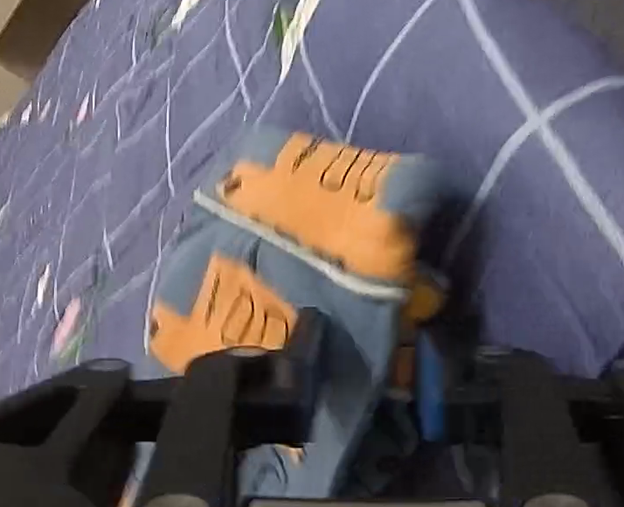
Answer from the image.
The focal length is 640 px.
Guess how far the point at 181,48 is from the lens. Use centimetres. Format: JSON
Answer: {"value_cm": 43.1}
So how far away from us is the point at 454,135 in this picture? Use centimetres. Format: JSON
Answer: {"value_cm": 16.2}
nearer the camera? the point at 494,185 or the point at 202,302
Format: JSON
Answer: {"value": "point at 494,185"}
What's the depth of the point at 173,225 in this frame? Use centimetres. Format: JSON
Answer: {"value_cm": 32.2}
